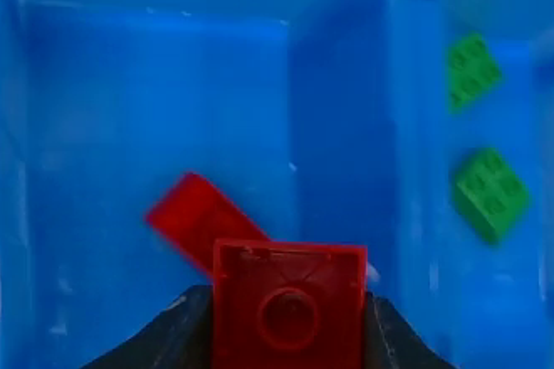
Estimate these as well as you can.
Projected onto the approach axis, the distance from the fingertips to the green square at [491, 195] comes to 16 cm.
The lateral shift required before the jaws line up with the green square at [491, 195] is 10 cm to the right.
